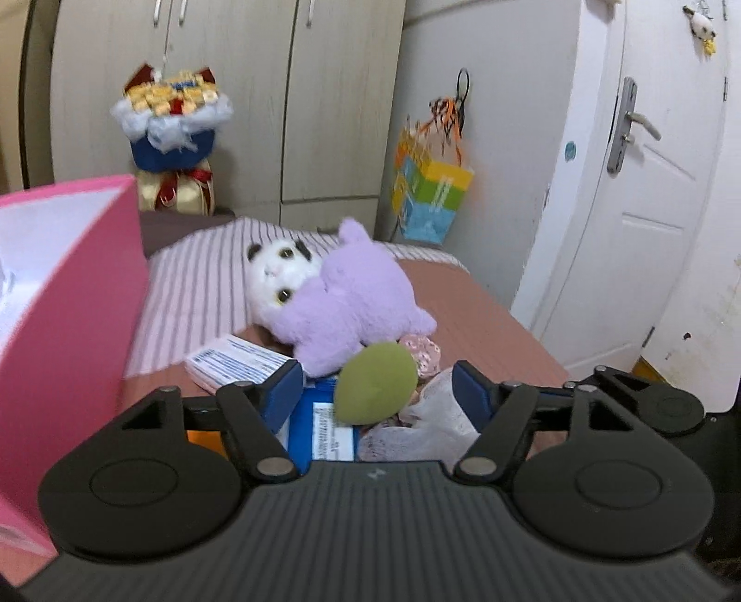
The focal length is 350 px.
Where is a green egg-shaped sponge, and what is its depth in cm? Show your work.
Position in the image: (376, 383)
Endpoints: (336, 383), (417, 383)
Apparent span = 417 − 336 = 81 px
Physical span ≈ 4.2 cm
Distance from the camera = focal length × physical span ÷ apparent span = 350 × 4.2 ÷ 81 = 18.1 cm
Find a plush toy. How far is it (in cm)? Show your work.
Position in the image: (281, 266)
Endpoints: (247, 301), (301, 240)
Apparent span = √((301 − 247)² + (301 − 240)²) = 81 px
Physical span ≈ 5.7 cm
Distance from the camera = focal length × physical span ÷ apparent span = 350 × 5.7 ÷ 81 = 24.6 cm
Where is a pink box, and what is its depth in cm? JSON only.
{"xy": [88, 258], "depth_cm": 14.8}
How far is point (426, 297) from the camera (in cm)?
35.1
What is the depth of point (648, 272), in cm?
82.5
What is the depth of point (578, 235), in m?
0.63
